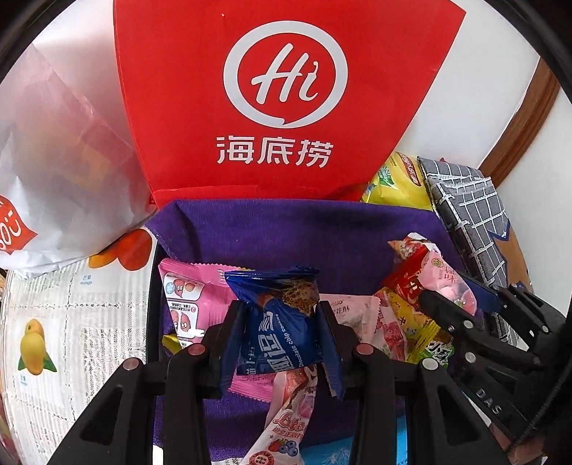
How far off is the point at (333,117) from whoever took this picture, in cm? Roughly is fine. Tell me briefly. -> Maybe 15 cm.
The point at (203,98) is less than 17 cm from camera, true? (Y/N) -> Y
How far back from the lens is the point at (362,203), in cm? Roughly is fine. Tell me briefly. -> I'd estimate 24 cm.
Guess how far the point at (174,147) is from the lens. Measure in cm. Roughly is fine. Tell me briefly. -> Its depth is about 15 cm.
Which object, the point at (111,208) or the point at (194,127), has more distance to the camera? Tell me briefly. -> The point at (111,208).
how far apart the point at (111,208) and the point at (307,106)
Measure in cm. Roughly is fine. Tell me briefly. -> approx 19 cm
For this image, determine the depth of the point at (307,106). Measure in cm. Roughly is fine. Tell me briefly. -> Maybe 14 cm.
